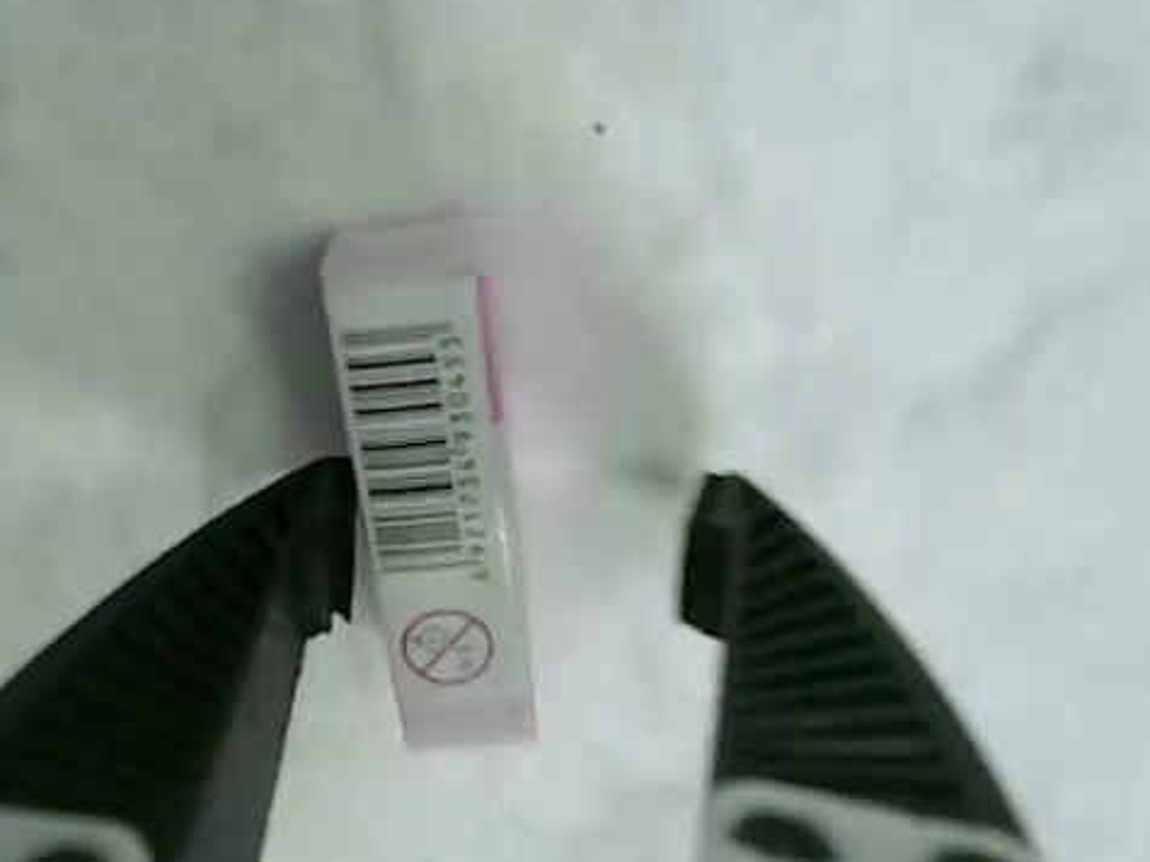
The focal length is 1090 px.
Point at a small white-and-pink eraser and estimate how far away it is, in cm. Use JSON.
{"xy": [427, 478], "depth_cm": 12.4}
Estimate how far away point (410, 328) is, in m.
0.116
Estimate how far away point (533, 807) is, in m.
0.164
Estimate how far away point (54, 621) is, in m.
0.148
